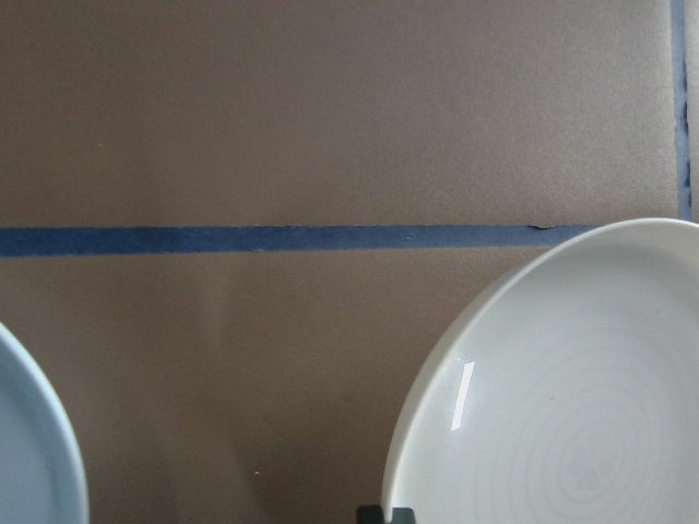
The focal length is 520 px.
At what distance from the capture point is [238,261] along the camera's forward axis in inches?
7.58

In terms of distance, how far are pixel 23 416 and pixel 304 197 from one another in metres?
0.121

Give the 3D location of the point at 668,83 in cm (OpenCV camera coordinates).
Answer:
(16.9, -9.9, 27.0)

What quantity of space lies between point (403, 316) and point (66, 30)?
0.525ft

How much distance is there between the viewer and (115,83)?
17.6cm

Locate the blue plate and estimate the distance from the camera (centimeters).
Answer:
(34,448), 16.5 centimeters

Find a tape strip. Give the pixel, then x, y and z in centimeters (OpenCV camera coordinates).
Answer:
[273, 237], at (-2.9, -1.3, 19.8)

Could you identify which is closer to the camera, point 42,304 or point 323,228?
point 42,304

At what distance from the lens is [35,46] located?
168 mm

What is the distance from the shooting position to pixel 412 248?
0.715ft

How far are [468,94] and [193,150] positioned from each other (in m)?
0.123

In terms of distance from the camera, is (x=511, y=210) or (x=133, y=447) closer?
(x=133, y=447)

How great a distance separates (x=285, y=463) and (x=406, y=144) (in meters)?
0.139

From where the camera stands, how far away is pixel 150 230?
182 mm

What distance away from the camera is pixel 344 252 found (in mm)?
208

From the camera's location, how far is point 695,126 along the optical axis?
0.276 metres

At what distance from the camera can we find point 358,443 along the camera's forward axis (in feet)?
0.687

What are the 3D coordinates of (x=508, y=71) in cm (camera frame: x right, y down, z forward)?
(7.4, -9.3, 23.7)
